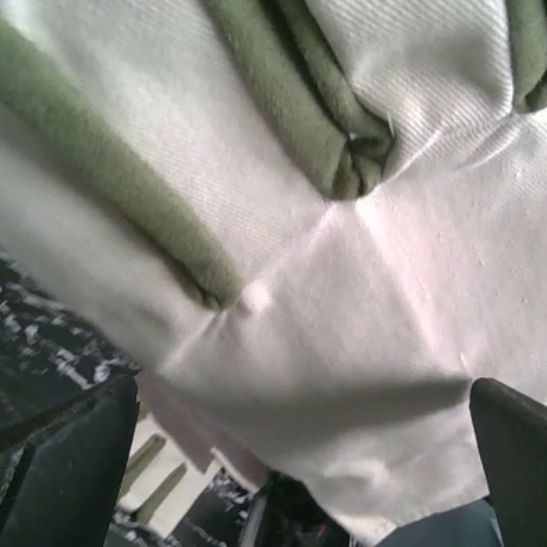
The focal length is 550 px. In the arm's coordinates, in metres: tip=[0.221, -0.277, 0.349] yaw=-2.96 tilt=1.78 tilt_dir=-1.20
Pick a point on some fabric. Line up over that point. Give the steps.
Fabric: pixel (338, 142)
Spot straight below the gripper: (302, 389)
Gap right in the picture ≈ -0.040 m, after correcting for the viewing angle (in raw pixels, the point is right of the landing spot)
Gap up in the picture ≈ -0.011 m, after correcting for the viewing angle (in raw pixels, the point is above the landing spot)
Picture right, in the arm's axes = (cos(yaw), sin(yaw)) = (cos(-2.96), sin(-2.96)) = (-0.984, -0.181)
Picture up, in the arm's axes = (-sin(yaw), cos(yaw)) = (0.181, -0.984)
Move = gap right × picture right + gap up × picture up = -0.040 × (-0.984, -0.181) + (-0.011) × (0.181, -0.984) = (0.037, 0.018) m
Target = tip + move = (0.221, -0.277) + (0.037, 0.018) = (0.258, -0.259) m
Distance to move = √(0.037² + 0.018²) = 0.041 m
Lined up before moving (within 0.02 m)? 0.041 ≥ 0.02, so no
